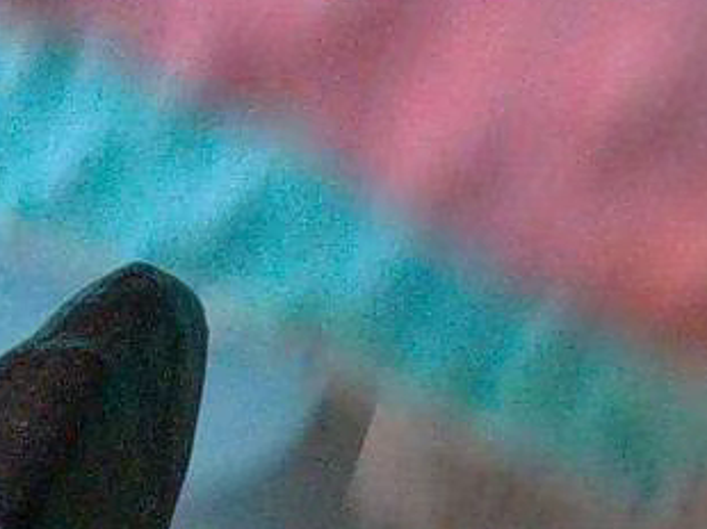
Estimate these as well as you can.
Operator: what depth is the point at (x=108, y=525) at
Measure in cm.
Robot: about 7.6 cm
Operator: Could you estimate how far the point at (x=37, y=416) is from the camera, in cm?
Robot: about 6.9 cm
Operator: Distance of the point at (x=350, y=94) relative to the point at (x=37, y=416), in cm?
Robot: about 5.5 cm
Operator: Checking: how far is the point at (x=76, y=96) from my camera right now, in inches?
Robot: about 4.7 in
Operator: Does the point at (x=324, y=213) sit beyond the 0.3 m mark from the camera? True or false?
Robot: false
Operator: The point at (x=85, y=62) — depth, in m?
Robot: about 0.117 m
